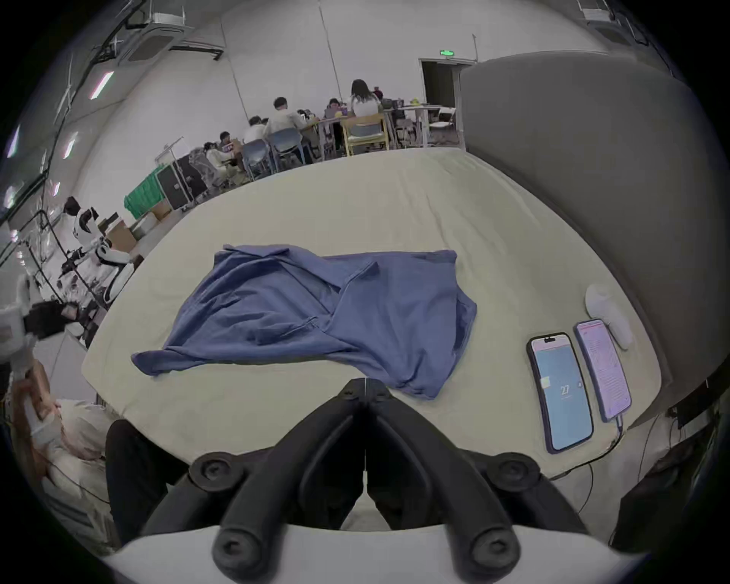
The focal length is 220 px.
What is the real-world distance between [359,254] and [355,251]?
0.058 feet

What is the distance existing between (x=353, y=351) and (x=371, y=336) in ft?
0.104

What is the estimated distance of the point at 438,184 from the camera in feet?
2.086

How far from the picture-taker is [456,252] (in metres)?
0.396

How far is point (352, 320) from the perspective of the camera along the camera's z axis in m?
0.306

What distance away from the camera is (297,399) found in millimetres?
253

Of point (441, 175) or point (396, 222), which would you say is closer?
point (396, 222)

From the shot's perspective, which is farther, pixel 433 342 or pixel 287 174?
pixel 287 174

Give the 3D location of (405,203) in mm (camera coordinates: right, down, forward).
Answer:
(115, -250, 568)

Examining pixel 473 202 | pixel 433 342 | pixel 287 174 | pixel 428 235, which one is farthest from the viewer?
pixel 287 174

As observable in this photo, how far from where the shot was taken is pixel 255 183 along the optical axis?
1.212 metres

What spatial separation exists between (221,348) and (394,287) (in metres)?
0.310

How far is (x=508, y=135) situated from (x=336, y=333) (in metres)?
0.929

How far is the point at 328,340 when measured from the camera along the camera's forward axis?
292 mm

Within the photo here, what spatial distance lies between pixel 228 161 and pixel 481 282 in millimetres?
4459

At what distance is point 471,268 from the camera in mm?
361

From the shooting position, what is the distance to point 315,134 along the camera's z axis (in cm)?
286.3

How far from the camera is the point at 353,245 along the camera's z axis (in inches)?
18.23

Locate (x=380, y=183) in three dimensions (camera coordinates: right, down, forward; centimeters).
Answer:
(5.5, -39.2, 71.3)

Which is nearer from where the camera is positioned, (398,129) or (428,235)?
(428,235)

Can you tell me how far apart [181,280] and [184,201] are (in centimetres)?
528.8

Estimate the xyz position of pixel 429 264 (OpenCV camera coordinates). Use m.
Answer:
(0.115, -0.050, 0.370)

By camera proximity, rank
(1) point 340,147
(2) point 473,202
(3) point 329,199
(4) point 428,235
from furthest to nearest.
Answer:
(1) point 340,147 → (3) point 329,199 → (2) point 473,202 → (4) point 428,235
